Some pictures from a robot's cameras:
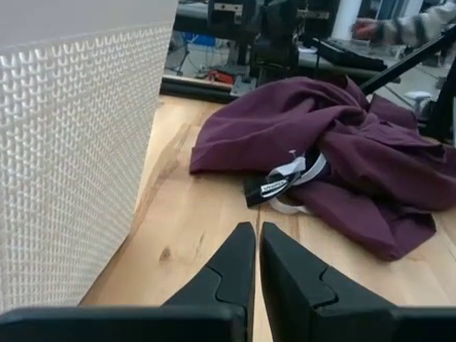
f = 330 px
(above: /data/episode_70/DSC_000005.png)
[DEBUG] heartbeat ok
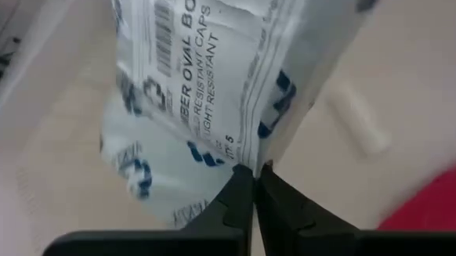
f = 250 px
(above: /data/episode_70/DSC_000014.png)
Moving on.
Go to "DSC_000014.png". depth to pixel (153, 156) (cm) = 13.7
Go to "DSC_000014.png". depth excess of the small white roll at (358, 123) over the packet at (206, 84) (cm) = 19.0
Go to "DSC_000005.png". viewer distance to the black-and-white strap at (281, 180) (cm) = 42.9
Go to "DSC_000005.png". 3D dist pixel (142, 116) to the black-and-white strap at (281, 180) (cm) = 22.0
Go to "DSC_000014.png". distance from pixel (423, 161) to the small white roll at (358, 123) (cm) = 7.5
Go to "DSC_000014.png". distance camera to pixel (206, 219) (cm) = 6.2
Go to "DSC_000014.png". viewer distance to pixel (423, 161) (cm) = 25.7
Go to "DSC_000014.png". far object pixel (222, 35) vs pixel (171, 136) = pixel (171, 136)
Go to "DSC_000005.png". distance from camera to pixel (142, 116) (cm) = 26.7
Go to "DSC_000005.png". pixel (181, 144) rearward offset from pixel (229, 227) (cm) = 18.5
